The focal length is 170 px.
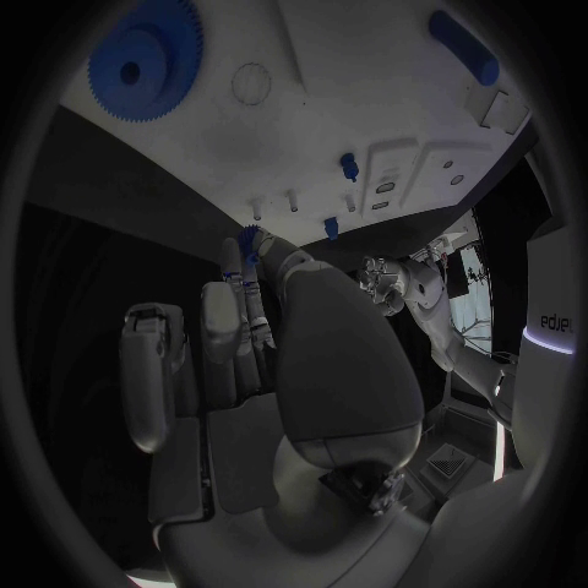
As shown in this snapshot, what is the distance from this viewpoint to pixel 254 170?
0.434 ft

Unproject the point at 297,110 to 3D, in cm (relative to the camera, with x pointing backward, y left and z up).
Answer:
(-8.7, -0.5, 9.9)

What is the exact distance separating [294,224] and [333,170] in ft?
0.336

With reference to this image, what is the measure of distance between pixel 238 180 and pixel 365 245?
0.352 metres

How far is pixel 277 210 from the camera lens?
0.655 feet

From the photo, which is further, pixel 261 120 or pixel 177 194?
pixel 177 194

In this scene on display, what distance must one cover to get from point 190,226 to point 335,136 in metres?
0.179

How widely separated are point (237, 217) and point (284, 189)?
0.067 metres

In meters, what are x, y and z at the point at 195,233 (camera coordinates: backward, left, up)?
(-0.198, 0.127, 0.065)

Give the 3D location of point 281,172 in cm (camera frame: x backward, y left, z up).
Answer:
(-14.1, 0.8, 9.1)

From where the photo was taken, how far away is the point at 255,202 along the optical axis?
175 mm

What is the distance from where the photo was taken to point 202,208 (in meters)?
0.160

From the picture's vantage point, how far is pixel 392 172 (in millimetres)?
145

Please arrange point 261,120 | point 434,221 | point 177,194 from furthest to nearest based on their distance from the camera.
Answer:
point 434,221 → point 177,194 → point 261,120

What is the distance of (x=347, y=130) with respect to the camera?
4.14 inches

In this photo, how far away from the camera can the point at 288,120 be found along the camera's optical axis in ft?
0.306

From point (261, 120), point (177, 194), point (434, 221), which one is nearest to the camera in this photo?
point (261, 120)

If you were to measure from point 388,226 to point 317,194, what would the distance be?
8.26 inches

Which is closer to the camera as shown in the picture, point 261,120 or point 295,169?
point 261,120

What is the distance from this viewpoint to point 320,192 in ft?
0.596

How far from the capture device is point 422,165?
0.132 metres

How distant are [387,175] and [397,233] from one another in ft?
0.792

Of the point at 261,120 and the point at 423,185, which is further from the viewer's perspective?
the point at 423,185
